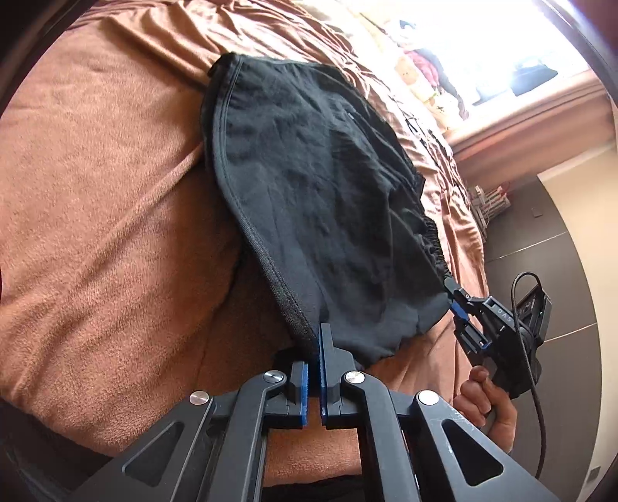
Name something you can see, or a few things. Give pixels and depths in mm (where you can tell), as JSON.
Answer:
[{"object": "brown fleece bed blanket", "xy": [96, 201]}, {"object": "black cotton pants", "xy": [316, 201], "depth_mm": 178}]

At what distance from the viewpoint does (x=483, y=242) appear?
1419 millimetres

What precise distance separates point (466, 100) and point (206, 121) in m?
2.044

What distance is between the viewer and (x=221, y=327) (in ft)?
0.399

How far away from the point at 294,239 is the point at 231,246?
0.131 ft

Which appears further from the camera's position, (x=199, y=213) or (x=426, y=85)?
(x=426, y=85)

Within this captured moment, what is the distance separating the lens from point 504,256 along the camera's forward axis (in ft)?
4.209

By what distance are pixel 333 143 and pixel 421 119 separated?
0.834 m

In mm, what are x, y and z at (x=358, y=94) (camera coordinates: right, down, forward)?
(90, -320, 349)

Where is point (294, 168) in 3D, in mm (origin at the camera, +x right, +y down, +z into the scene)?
(-12, -77, 175)

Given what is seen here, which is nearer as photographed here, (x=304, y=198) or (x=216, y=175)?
(x=216, y=175)

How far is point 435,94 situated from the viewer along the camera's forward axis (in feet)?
3.664

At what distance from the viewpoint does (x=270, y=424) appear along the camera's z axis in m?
0.066

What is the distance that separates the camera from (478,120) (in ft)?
3.471

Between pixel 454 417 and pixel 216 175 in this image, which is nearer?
pixel 454 417

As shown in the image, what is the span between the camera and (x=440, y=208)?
1.635 feet

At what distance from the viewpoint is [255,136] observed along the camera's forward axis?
156 millimetres

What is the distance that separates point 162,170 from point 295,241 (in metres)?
0.098
